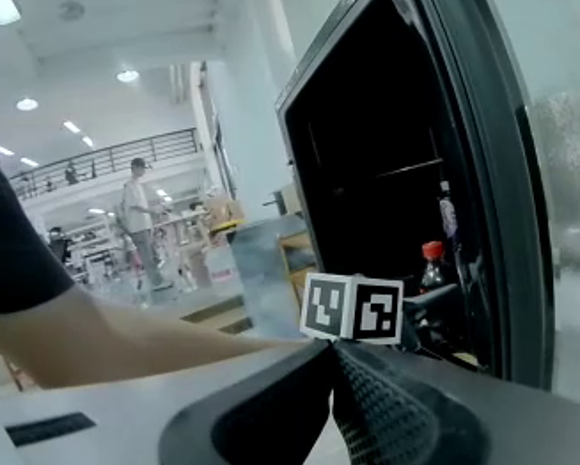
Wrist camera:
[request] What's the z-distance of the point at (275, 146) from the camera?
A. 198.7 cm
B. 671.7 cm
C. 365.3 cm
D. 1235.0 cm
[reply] A
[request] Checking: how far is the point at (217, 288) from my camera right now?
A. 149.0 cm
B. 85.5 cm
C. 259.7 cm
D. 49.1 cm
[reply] C
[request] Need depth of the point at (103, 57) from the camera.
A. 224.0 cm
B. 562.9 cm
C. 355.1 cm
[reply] A
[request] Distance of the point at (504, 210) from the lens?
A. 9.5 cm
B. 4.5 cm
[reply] A
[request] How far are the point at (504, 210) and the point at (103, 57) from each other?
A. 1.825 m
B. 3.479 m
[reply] B
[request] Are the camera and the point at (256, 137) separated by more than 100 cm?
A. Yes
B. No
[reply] A
